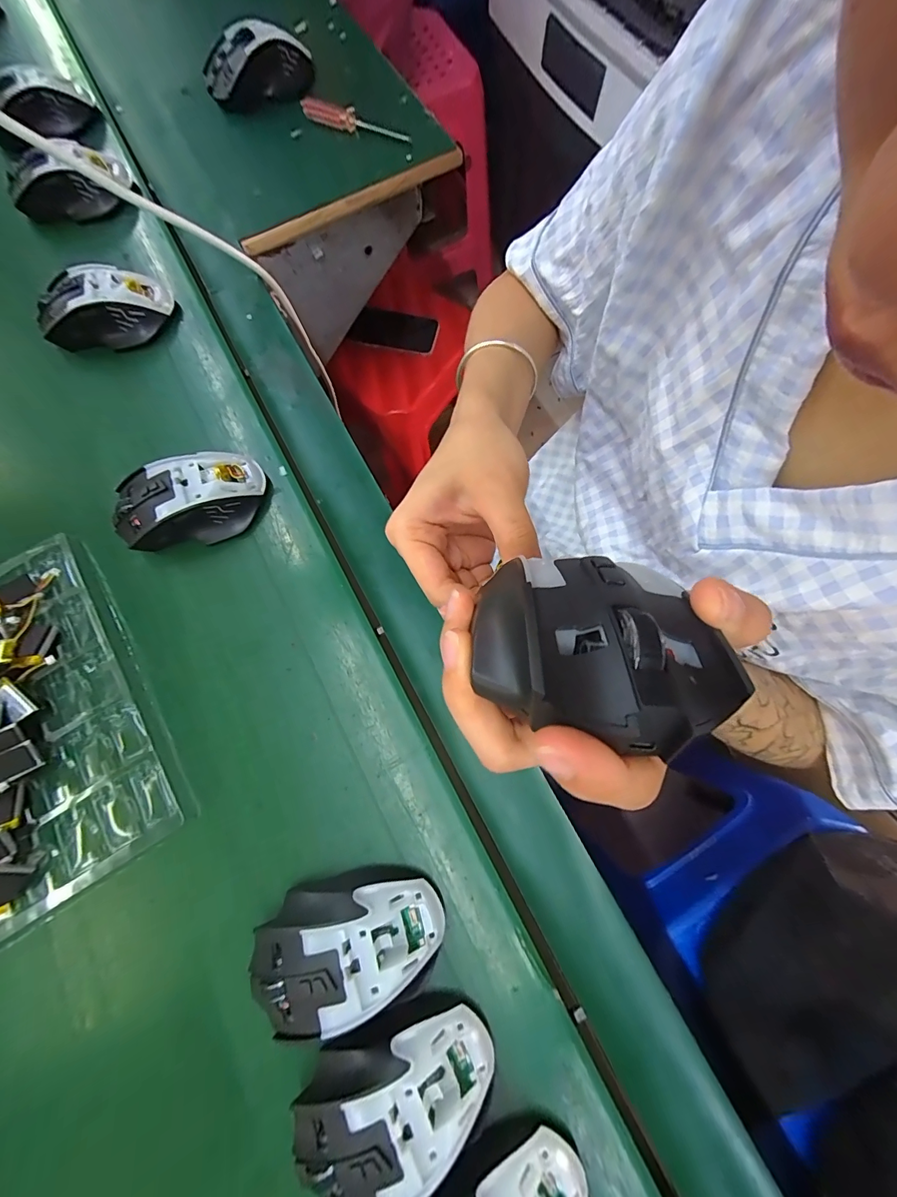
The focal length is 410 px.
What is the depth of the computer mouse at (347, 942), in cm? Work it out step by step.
Opposite edges: (253, 944), (441, 944)
Actual size across the view ≈ 11.3 cm
Size in pixels = 441 − 253 = 188 px
Depth = focal length × actual size ÷ size in pixels = 410 × 11.3 ÷ 188 = 24.6 cm
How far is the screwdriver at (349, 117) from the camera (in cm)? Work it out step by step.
Opposite edges: (302, 108), (408, 136)
Actual size across the view ≈ 11.5 cm
Size in pixels = √((408 − 302)² + (136 − 108)²) = 110 px
Depth = focal length × actual size ÷ size in pixels = 410 × 11.5 ÷ 110 = 42.9 cm
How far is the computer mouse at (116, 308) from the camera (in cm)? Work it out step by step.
Opposite edges: (37, 305), (178, 306)
Actual size across the view ≈ 12.7 cm
Size in pixels = √((178 − 37)² + (306 − 305)²) = 141 px
Depth = focal length × actual size ÷ size in pixels = 410 × 12.7 ÷ 141 = 36.9 cm
